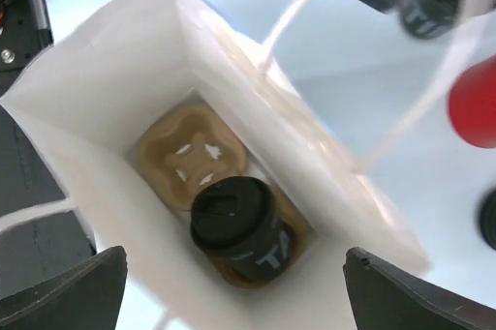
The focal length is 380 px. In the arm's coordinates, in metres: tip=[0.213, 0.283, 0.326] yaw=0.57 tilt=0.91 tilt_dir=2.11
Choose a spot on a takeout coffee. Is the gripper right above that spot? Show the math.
Takeout coffee: at (236, 231)
Where the gripper would land: (227, 235)
Error right in the picture ≈ 0.008 m
Error up in the picture ≈ 0.003 m
Picture right, in the arm's axes = (cos(yaw), sin(yaw)) = (cos(0.57), sin(0.57)) = (0.842, 0.540)
Picture up, in the arm's axes = (-sin(yaw), cos(yaw)) = (-0.540, 0.842)
Move = error right * picture right + error up * picture up = 0.008 * (0.842, 0.540) + 0.003 * (-0.540, 0.842) = (0.005, 0.007) m
New position = tip + move = (0.213, 0.283) + (0.005, 0.007) = (0.218, 0.290) m
Distance to move = sqrt(0.005^2 + 0.007^2) = 0.009 m
Lined up (within 0.02 m)? 0.009 < 0.02, so yes
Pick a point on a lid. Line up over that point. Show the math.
Lid: at (225, 208)
Where the gripper would land: (227, 235)
Error right in the picture ≈ -0.002 m
Error up in the picture ≈ 0.025 m
Picture right, in the arm's axes = (cos(yaw), sin(yaw)) = (cos(0.57), sin(0.57)) = (0.842, 0.540)
Picture up, in the arm's axes = (-sin(yaw), cos(yaw)) = (-0.540, 0.842)
Move = error right * picture right + error up * picture up = -0.002 * (0.842, 0.540) + 0.025 * (-0.540, 0.842) = (-0.015, 0.020) m
New position = tip + move = (0.213, 0.283) + (-0.015, 0.020) = (0.198, 0.303) m
Distance to move = sqrt((-0.015)^2 + 0.020^2) = 0.025 m
Lined up before the move (within 0.02 m)? 0.025 >= 0.02, so no
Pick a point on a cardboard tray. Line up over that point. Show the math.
Cardboard tray: at (176, 156)
Where the gripper would land: (227, 235)
Error right in the picture ≈ -0.058 m
Error up in the picture ≈ 0.089 m
Picture right, in the arm's axes = (cos(yaw), sin(yaw)) = (cos(0.57), sin(0.57)) = (0.842, 0.540)
Picture up, in the arm's axes = (-sin(yaw), cos(yaw)) = (-0.540, 0.842)
Move = error right * picture right + error up * picture up = -0.058 * (0.842, 0.540) + 0.089 * (-0.540, 0.842) = (-0.097, 0.044) m
New position = tip + move = (0.213, 0.283) + (-0.097, 0.044) = (0.116, 0.327) m
Distance to move = sqrt((-0.097)^2 + 0.044^2) = 0.107 m
Lined up before the move (within 0.02 m)? 0.107 >= 0.02, so no
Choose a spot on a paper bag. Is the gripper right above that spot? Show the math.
Paper bag: at (98, 83)
Where the gripper would land: (227, 235)
Error right in the picture ≈ -0.088 m
Error up in the picture ≈ 0.105 m
Picture right, in the arm's axes = (cos(yaw), sin(yaw)) = (cos(0.57), sin(0.57)) = (0.842, 0.540)
Picture up, in the arm's axes = (-sin(yaw), cos(yaw)) = (-0.540, 0.842)
Move = error right * picture right + error up * picture up = -0.088 * (0.842, 0.540) + 0.105 * (-0.540, 0.842) = (-0.131, 0.041) m
New position = tip + move = (0.213, 0.283) + (-0.131, 0.041) = (0.082, 0.324) m
Distance to move = sqrt((-0.131)^2 + 0.041^2) = 0.137 m
Lined up (within 0.02 m)? 0.137 >= 0.02, so no
